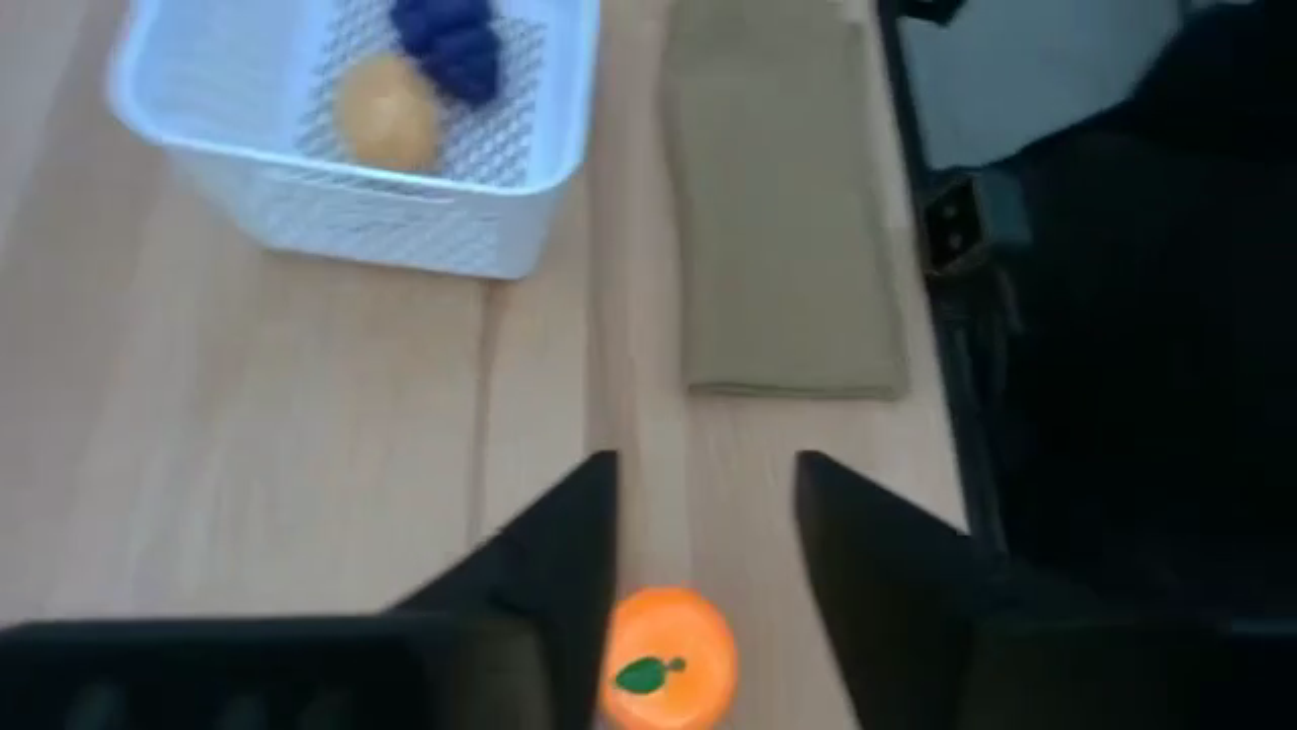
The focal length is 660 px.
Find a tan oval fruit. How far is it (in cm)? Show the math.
Pixel: (386, 104)
Opposite edges: (335, 112), (436, 112)
Size in pixels = 436 - 335 = 101 px
Actual size ~ 4.3 cm
Distance = focal length * actual size / size in pixels = 660 * 4.3 / 101 = 28.1 cm
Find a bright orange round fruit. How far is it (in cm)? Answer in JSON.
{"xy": [669, 678], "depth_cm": 23.7}
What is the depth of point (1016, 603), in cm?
6.0
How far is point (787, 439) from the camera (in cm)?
31.0
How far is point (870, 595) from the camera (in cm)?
7.9
